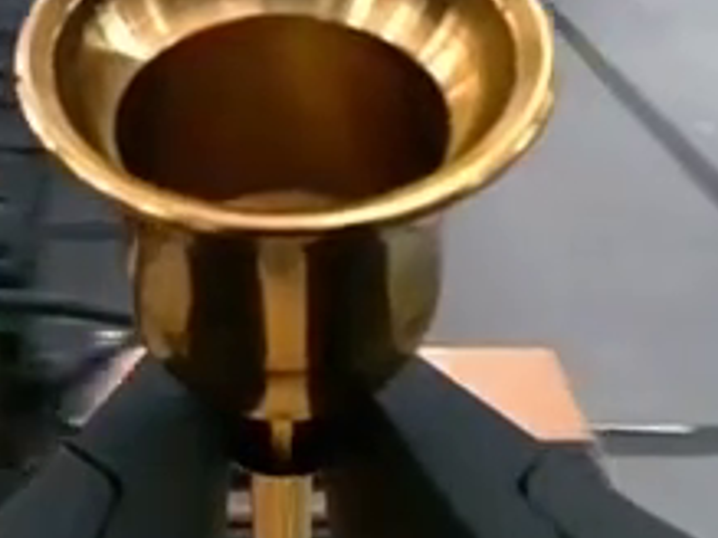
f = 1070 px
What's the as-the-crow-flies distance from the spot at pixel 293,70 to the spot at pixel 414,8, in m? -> 0.011 metres
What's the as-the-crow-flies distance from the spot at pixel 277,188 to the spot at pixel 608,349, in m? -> 2.213 metres
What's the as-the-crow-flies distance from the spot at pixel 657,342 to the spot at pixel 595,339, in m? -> 0.126 metres
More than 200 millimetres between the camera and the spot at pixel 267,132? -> no
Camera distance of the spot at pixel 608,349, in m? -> 2.247 metres
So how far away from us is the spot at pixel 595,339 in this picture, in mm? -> 2271 millimetres
